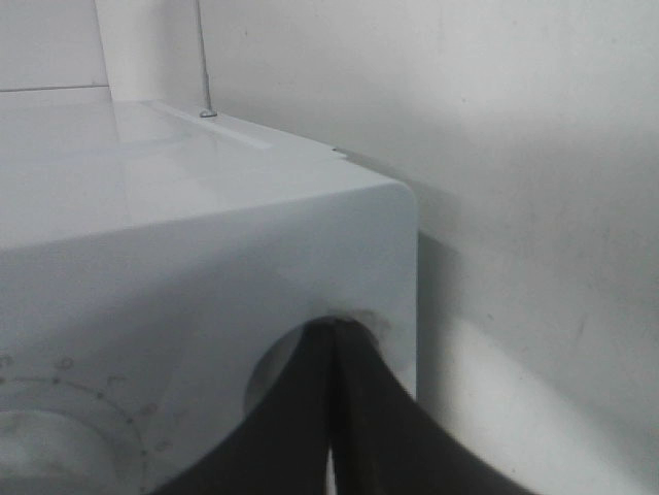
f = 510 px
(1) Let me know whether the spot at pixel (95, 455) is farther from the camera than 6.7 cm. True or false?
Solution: true
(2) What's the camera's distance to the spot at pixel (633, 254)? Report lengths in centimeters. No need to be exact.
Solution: It's 10 cm away.
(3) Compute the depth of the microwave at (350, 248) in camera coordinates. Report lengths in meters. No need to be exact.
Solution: Depth: 0.12 m.
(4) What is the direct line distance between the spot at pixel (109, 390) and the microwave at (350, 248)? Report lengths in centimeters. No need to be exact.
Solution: Around 6 cm.
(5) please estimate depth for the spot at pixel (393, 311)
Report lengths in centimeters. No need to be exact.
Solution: It's about 13 cm away.
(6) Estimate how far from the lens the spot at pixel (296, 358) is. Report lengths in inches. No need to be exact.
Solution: About 4 in.
